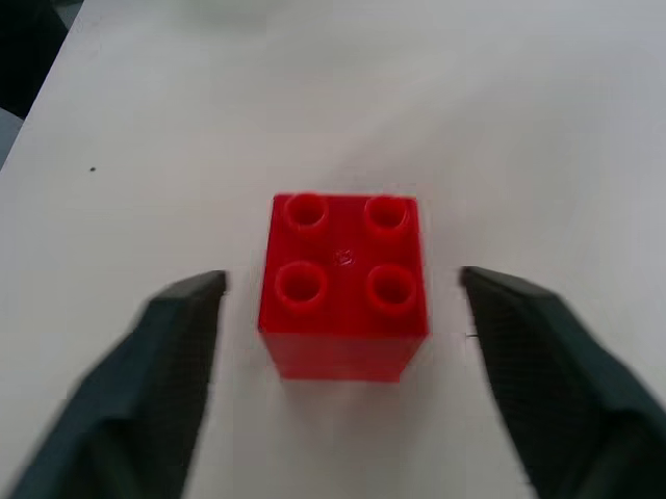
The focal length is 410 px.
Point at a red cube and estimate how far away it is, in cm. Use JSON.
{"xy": [343, 284], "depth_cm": 9.3}
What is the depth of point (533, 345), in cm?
7.0
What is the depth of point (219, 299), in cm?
9.8
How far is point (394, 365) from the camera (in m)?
0.102
